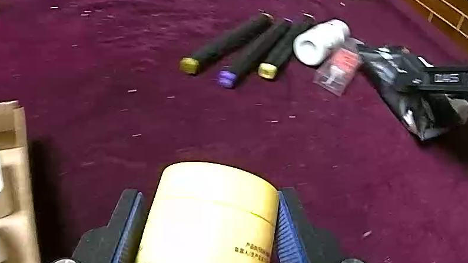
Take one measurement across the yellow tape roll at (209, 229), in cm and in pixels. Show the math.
True size ≈ 3.7 cm
Edges: (148, 213), (274, 238)
Size in the image = √((274 − 148)² + (238 − 213)²) = 128 px
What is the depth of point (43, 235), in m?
0.192
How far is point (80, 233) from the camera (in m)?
0.197
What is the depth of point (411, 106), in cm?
29.4
